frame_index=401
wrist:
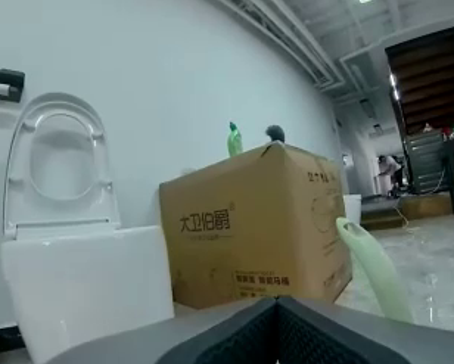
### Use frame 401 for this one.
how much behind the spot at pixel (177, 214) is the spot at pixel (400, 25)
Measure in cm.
107 cm

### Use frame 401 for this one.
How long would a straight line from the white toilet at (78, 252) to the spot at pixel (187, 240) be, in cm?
77 cm

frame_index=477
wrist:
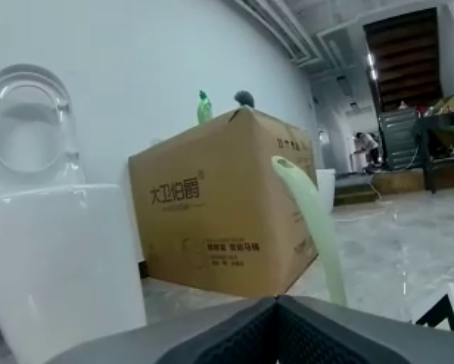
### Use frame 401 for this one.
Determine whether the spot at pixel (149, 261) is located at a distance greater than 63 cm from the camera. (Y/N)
N

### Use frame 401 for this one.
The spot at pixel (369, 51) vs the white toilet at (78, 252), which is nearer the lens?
the white toilet at (78, 252)

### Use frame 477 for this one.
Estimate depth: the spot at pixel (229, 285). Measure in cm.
81 cm

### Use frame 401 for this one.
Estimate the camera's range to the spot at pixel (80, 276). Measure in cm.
31 cm

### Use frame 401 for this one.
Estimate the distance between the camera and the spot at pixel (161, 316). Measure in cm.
42 cm

